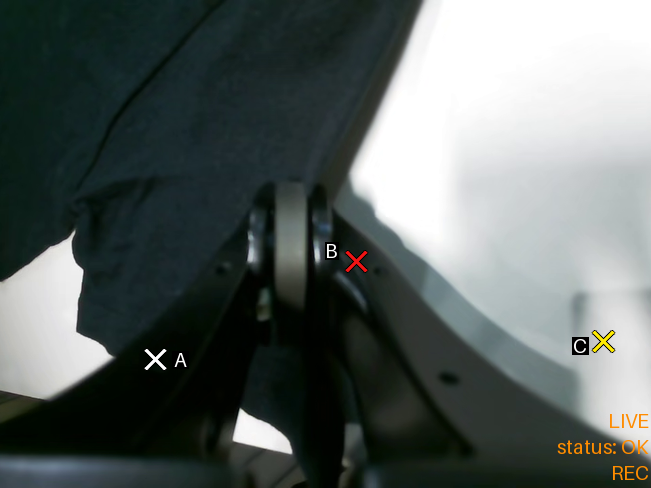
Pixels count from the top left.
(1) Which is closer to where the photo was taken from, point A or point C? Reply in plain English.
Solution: Point A, I think.
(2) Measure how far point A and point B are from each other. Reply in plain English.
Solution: That's roughly 1.8 in.
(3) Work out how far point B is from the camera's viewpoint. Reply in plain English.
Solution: Estimated at 3.4 in.
